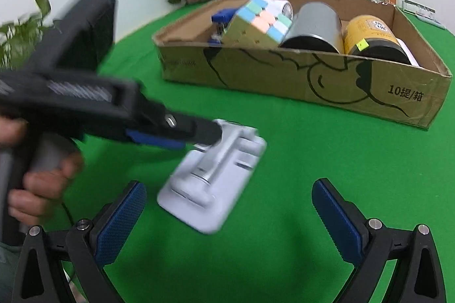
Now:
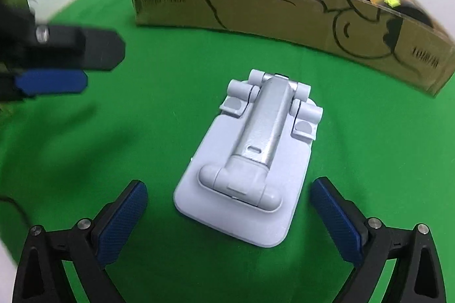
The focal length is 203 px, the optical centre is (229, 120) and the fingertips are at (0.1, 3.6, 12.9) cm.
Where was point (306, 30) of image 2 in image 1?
[287, 85]
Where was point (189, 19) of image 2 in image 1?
[200, 78]
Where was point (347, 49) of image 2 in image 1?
[325, 98]
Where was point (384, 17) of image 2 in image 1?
[352, 63]
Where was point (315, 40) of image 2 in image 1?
[296, 93]
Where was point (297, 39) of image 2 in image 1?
[281, 93]
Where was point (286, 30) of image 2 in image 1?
[272, 86]
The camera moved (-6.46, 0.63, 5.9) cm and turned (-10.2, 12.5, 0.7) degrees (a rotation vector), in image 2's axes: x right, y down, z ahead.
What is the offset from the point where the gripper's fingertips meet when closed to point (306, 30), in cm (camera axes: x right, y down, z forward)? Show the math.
Match in image 1: (287, 85)
Lens distortion: too large to triangulate
Depth: about 19.4 cm
Right of the camera: about 8.4 cm
Down from the camera: about -9.9 cm
Offset = (right, down, depth) - fingertips = (8.4, -9.9, 19.4) - (0.1, 3.6, 12.9) = (8.3, -13.5, 6.5) cm
If I closed now, would that point be between the fingertips? no
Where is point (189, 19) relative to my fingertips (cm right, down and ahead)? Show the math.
Match in image 1: (200, 78)
Lens distortion: too large to triangulate
Depth: about 23.0 cm
Right of the camera: about -5.1 cm
Down from the camera: about -12.9 cm
Offset = (right, down, depth) - fingertips = (-5.1, -12.9, 23.0) - (0.1, 3.6, 12.9) = (-5.2, -16.5, 10.1) cm
If I closed now, would that point be between the fingertips? no
